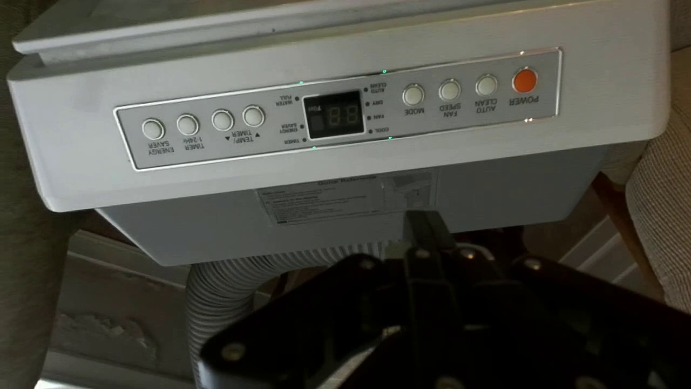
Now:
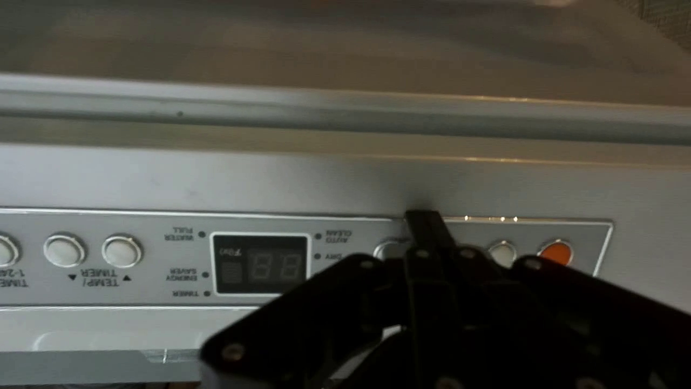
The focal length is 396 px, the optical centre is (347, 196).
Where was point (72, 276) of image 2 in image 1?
[227, 138]
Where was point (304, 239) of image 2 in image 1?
[358, 92]
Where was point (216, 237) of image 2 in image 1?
[305, 99]
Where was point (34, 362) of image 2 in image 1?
[197, 235]
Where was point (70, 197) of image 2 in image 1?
[223, 85]
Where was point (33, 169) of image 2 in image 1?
[203, 71]
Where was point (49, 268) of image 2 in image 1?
[215, 134]
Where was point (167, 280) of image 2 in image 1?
[280, 133]
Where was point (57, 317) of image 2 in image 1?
[221, 167]
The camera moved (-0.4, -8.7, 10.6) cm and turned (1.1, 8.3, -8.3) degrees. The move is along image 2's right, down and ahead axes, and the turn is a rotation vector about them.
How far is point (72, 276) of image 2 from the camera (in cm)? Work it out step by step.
Match in image 1: (227, 138)
Lens distortion: small
Without the rotation = (227, 138) rotated by (-1.1, -8.3, 8.3) degrees = (172, 121)
Disparity in y = 121 - 276 = -155 px
Pixels from centre = 121 - 196 = -75 px
Depth = (focal length × move down - pixels from centre × move ahead) / disparity = (396 × (-8.7) - (-75) × 10.6) / (-155) = (-3445.2 - (-795)) / (-155) = -2650.2 / (-155) = 17.1 cm
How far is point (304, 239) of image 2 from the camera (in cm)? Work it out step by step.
Match in image 1: (358, 92)
Lens distortion: small
Without the rotation = (358, 92) rotated by (-1.1, -8.3, 8.3) degrees = (315, 98)
Disparity in y = 98 - 239 = -141 px
Pixels from centre = 98 - 196 = -98 px
Depth = (focal length × move down - pixels from centre × move ahead) / disparity = (396 × (-8.7) - (-98) × 10.6) / (-141) = (-3445.2 - (-1038.8)) / (-141) = -2406.4 / (-141) = 17.1 cm
